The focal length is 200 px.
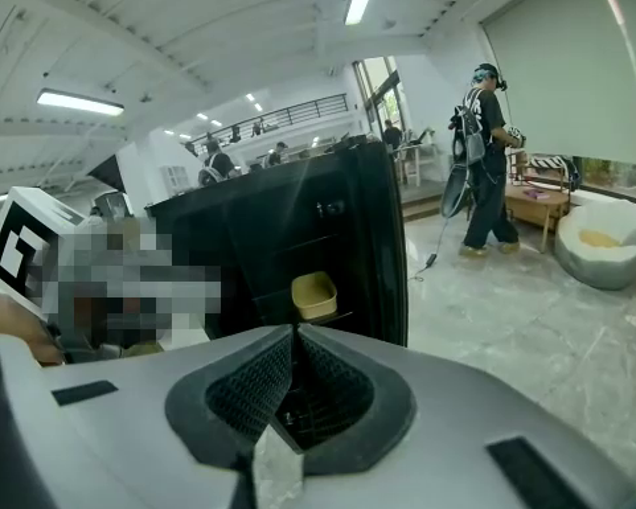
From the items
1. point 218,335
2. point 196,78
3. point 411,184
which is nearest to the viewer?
point 218,335

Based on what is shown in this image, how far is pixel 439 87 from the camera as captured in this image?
2441mm

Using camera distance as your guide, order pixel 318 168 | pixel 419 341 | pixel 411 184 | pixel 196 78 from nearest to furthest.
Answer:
pixel 318 168
pixel 419 341
pixel 196 78
pixel 411 184

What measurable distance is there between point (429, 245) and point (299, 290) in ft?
6.368

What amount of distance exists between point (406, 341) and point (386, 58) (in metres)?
6.311

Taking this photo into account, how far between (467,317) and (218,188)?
149.0cm

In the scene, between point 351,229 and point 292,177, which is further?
point 351,229

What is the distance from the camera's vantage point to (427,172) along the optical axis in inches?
133.74

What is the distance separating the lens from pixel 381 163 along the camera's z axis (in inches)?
11.13

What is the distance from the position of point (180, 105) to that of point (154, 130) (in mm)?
721

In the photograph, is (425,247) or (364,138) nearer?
(364,138)

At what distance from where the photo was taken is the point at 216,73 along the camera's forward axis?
200.7cm

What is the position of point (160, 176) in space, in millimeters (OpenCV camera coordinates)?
(-2847, -1363, 2802)

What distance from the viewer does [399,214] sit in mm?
322

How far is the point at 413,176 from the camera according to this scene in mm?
3570

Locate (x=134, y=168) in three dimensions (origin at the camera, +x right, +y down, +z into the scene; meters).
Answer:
(-3.667, -1.638, 2.799)

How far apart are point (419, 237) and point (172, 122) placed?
4419 mm

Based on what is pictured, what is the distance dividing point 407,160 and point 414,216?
147.7 centimetres

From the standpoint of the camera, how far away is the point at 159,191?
2.855m

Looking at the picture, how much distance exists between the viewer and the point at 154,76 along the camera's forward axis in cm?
143.6

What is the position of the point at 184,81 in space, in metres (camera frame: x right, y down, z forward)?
(-1.740, -2.277, 1.711)

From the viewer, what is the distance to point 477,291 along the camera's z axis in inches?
50.69
